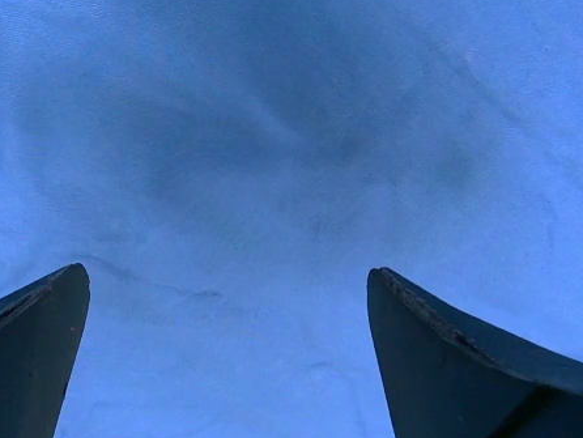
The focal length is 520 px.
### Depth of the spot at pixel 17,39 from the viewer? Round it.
15 centimeters, roughly.

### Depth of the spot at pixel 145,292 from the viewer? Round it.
21 centimeters, roughly.

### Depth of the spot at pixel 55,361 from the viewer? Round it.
12 centimeters, roughly.

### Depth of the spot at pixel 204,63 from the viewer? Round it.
16 centimeters, roughly.

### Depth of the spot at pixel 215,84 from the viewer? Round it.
16 centimeters, roughly.

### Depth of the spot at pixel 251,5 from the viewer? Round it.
15 centimeters, roughly.

